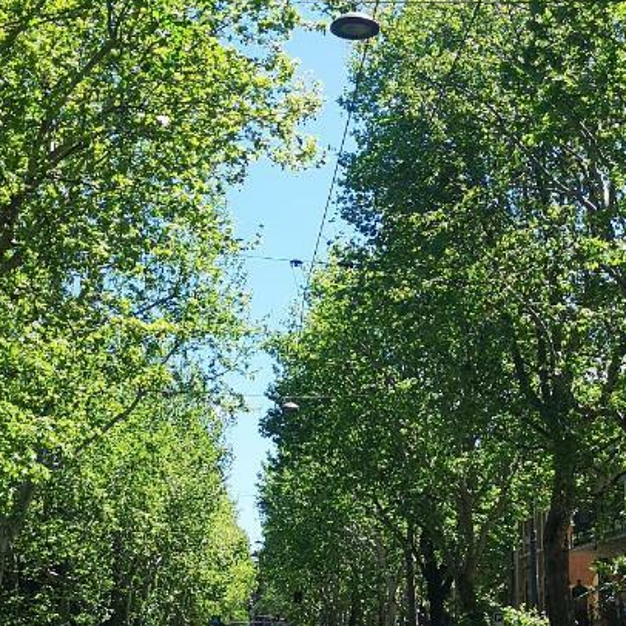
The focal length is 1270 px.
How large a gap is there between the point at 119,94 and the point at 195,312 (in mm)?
13653

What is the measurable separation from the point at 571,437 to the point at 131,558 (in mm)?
40444

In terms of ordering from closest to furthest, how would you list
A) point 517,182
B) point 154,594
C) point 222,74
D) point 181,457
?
point 222,74 → point 517,182 → point 181,457 → point 154,594

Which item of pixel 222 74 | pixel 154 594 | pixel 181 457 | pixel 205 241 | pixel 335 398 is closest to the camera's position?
pixel 222 74

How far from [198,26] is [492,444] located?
79.4ft

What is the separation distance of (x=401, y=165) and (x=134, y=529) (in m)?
34.5

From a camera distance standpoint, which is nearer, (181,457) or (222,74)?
(222,74)

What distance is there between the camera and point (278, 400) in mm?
50990

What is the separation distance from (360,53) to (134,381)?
31.2ft

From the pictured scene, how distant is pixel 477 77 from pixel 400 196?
5.25 meters

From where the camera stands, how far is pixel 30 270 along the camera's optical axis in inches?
827

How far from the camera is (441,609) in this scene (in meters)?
52.1

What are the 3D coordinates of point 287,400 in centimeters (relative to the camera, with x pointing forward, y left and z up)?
(4832, 96, -333)

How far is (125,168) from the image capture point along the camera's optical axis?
19419mm

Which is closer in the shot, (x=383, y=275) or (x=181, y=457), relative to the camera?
(x=383, y=275)

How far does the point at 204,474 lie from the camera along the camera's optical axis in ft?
230

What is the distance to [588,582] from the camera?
69089mm

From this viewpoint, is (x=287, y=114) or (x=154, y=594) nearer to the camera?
(x=287, y=114)

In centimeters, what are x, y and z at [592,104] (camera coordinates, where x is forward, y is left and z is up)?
(2123, -467, 347)

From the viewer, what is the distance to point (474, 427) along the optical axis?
33.0 meters

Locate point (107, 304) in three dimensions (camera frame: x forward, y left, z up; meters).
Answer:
(25.18, 4.04, 0.16)

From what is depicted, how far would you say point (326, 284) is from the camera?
4444cm

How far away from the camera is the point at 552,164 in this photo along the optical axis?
2771 centimetres
